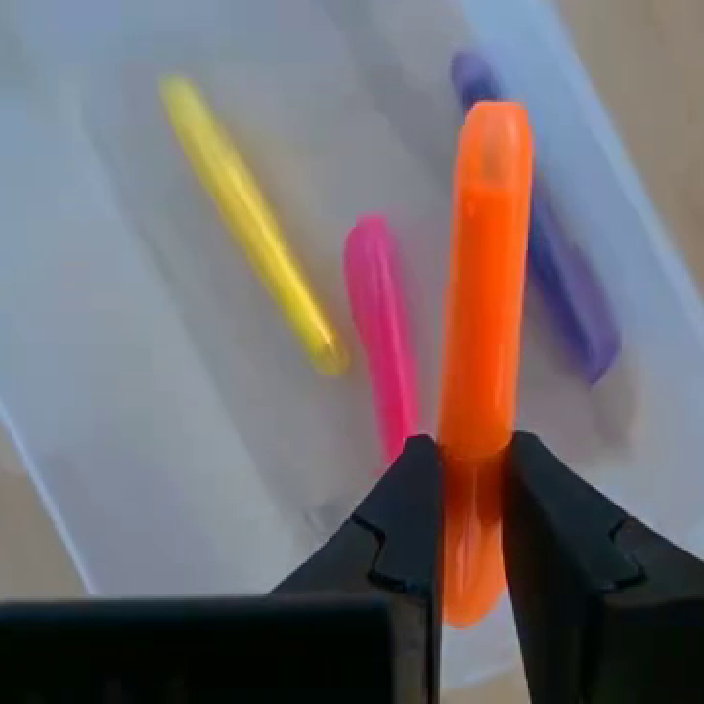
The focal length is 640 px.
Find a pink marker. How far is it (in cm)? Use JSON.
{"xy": [378, 311], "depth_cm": 16.8}
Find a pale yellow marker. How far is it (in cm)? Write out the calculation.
Location: (214, 157)
Edge pixels: (166, 77), (340, 374)
Apparent span = sqrt((340 - 166)^2 + (374 - 77)^2) = 344 px
Actual span: about 9.7 cm
Distance from the camera = focal length * actual span / apparent span = 640 * 9.7 / 344 = 18.0 cm
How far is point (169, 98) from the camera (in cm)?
17.7
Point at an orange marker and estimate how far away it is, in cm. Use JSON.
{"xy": [495, 137], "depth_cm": 9.0}
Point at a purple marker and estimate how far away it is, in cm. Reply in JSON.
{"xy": [562, 274], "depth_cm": 16.2}
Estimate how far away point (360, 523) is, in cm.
7.3
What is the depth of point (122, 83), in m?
0.182
